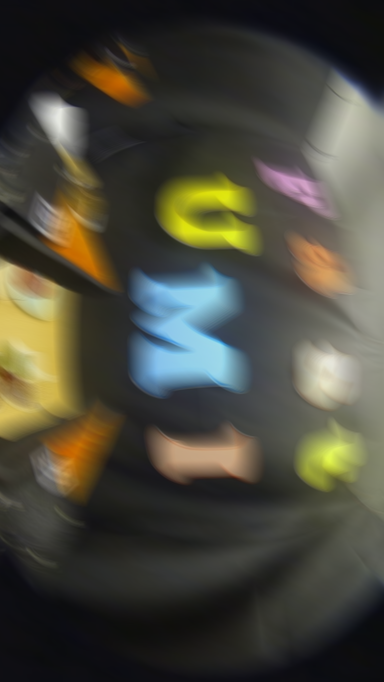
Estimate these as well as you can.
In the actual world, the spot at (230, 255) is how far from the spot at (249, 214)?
Best guess: 195 mm.
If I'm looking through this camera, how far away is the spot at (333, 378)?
About 586 mm from the camera.
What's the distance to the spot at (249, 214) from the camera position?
Roughly 640 mm.
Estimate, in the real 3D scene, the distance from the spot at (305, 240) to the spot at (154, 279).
Approximately 624 mm.
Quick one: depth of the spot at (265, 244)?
632 mm, roughly.
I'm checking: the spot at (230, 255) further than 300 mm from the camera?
Yes
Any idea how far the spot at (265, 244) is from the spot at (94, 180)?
About 853 mm apart.
